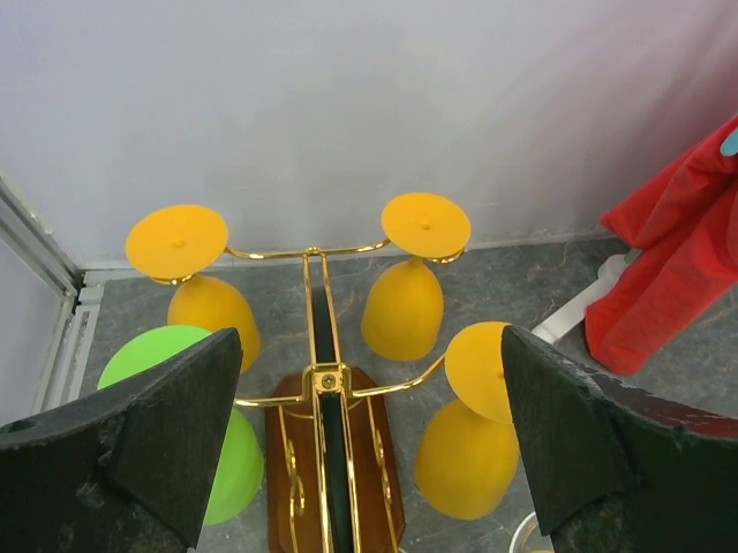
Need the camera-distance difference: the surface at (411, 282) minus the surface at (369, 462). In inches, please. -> approx. -2.6 inches
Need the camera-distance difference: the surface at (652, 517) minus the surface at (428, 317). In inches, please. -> approx. -14.7 inches
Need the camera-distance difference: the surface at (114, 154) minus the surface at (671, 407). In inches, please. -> approx. 16.3 inches
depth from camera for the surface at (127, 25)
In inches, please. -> approx. 15.2 inches
